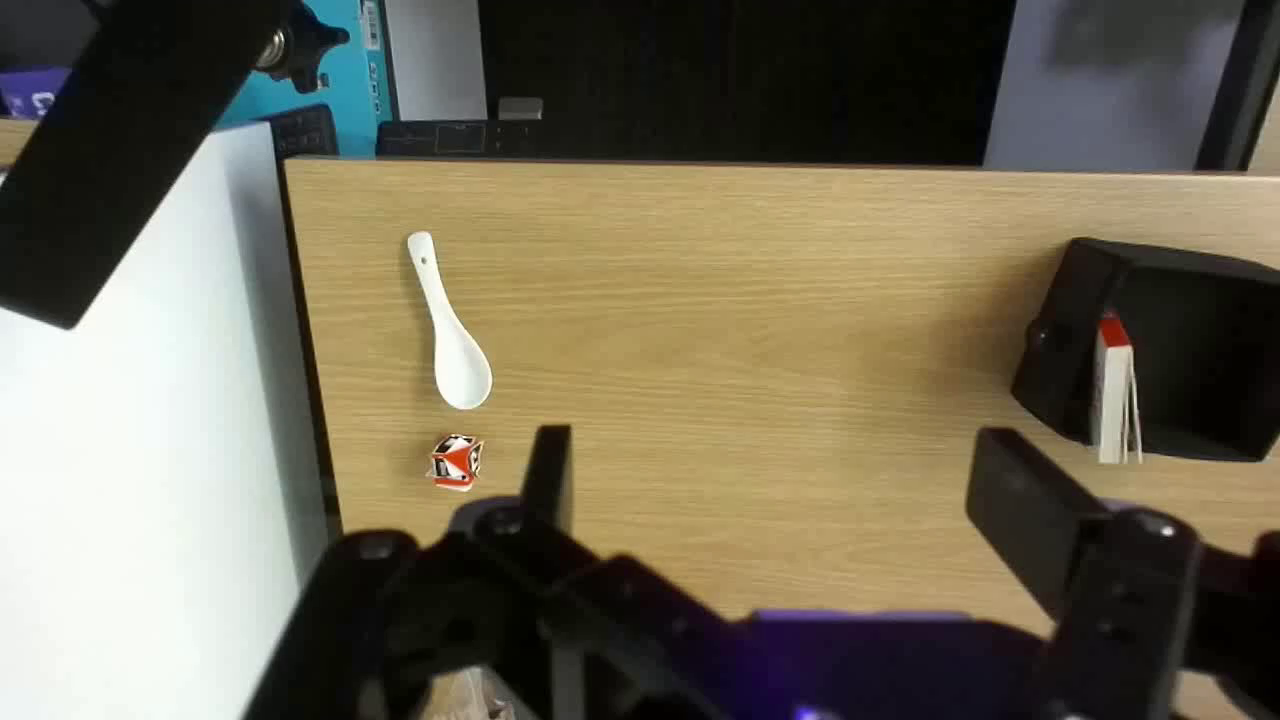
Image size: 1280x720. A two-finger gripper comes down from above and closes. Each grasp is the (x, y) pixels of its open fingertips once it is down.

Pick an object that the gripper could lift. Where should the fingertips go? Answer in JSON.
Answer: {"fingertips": [[425, 439], [492, 467]]}

